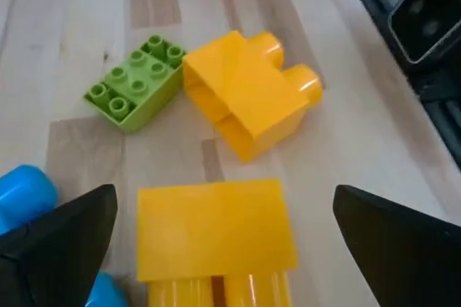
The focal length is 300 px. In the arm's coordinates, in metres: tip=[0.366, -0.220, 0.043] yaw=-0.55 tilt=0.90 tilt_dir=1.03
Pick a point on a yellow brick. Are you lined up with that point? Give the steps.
Yellow brick: at (213, 228)
Where the gripper would land, going straight down: (226, 218)
Error right in the picture ≈ -0.005 m
Error up in the picture ≈ -0.005 m
Picture right, in the arm's axes = (cos(yaw), sin(yaw)) = (cos(-0.55), sin(-0.55)) = (0.853, -0.523)
Picture up, in the arm's axes = (-sin(yaw), cos(yaw)) = (0.523, 0.853)
Move = error right × picture right + error up × picture up = -0.005 × (0.853, -0.523) + (-0.005) × (0.523, 0.853) = (-0.007, -0.002) m
Goal = tip + move = (0.366, -0.220) + (-0.007, -0.002) = (0.359, -0.222) m
Length of the move = √((-0.007)² + (-0.002)²) = 0.007 m
Lined up (within 0.02 m)? 0.007 < 0.02, so yes
